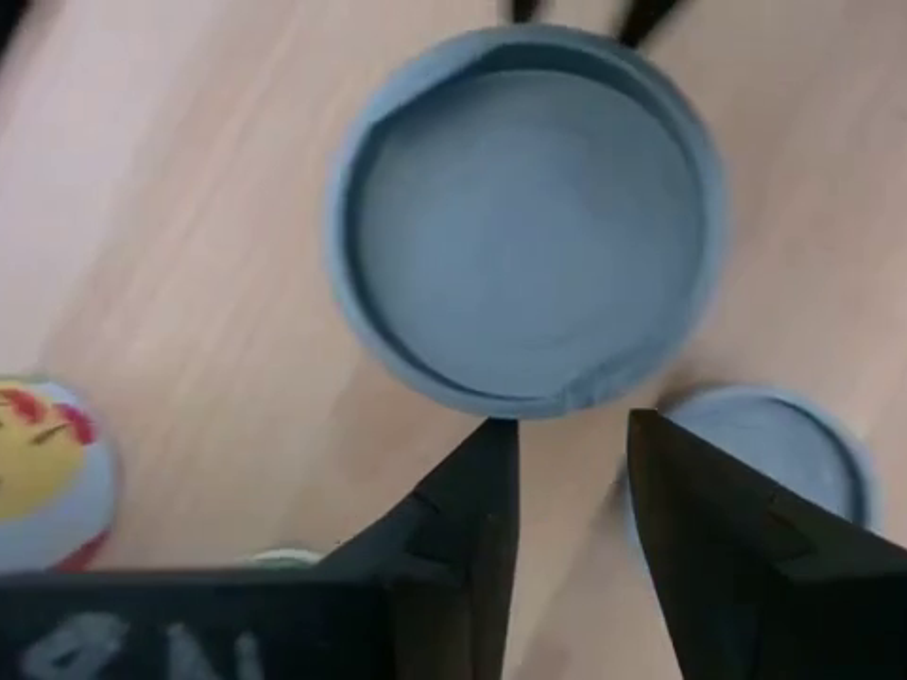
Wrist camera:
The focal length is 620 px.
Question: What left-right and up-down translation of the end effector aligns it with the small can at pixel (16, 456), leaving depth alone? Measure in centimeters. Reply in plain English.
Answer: 12.5cm to the left and 1.7cm down.

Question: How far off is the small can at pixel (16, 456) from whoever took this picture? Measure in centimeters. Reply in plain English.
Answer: About 13.8cm from the camera.

